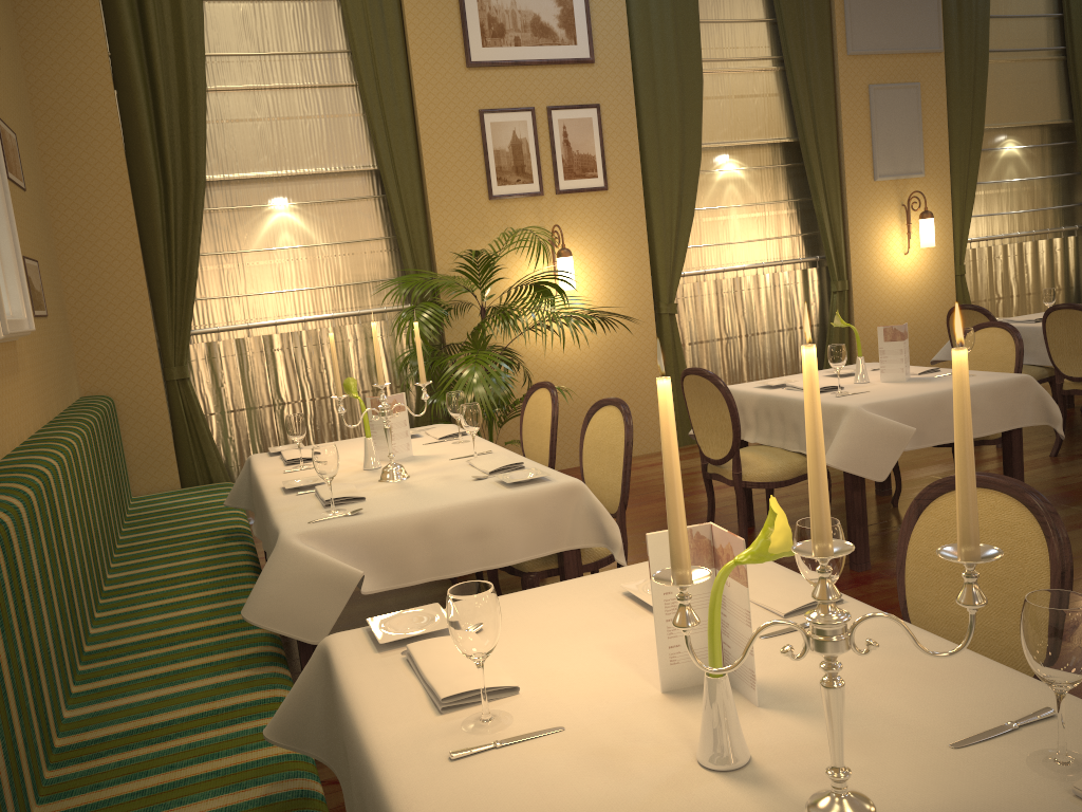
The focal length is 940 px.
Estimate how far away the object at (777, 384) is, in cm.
483.3
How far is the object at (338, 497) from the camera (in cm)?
334.3
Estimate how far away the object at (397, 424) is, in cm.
395.0
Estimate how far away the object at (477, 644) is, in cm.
150.8
